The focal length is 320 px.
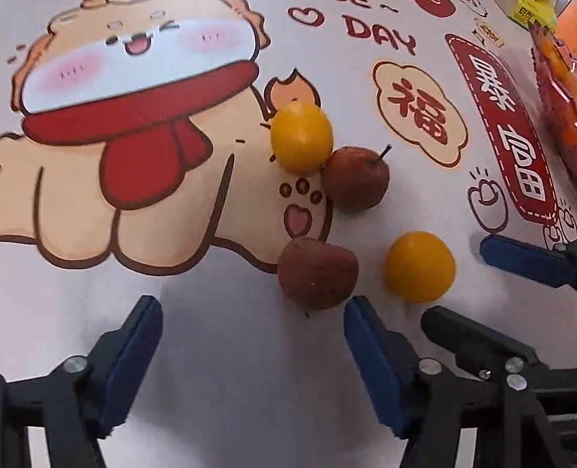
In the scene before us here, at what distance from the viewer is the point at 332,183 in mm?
145

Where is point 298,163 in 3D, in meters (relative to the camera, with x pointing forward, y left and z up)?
(0.143, -0.005, 0.032)

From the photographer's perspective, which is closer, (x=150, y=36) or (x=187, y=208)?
(x=187, y=208)

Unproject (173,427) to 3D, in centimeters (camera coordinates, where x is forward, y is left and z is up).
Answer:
(11.1, 4.5, -8.2)

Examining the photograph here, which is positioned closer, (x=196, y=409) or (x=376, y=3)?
(x=196, y=409)

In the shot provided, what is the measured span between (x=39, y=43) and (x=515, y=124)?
0.41 meters

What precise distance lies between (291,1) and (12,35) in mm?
235

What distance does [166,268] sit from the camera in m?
0.13

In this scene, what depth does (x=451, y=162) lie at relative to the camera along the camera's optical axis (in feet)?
0.63

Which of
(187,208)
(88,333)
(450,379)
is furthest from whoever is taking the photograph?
(187,208)

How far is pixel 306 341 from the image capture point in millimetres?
136

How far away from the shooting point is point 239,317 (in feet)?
0.43

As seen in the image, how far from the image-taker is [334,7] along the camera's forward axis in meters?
0.22

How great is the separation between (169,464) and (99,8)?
29.9cm

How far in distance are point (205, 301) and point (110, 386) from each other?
6.7 centimetres

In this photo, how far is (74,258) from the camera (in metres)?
0.12

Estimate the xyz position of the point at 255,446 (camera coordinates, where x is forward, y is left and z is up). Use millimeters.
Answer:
(117, 12, -92)

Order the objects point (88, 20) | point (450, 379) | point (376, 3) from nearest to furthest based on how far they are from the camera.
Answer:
point (450, 379) < point (88, 20) < point (376, 3)

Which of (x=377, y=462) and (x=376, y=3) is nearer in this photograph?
(x=377, y=462)

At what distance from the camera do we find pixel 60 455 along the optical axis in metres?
0.04

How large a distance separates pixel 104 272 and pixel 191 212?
0.158 ft

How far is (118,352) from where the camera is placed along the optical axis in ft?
0.25
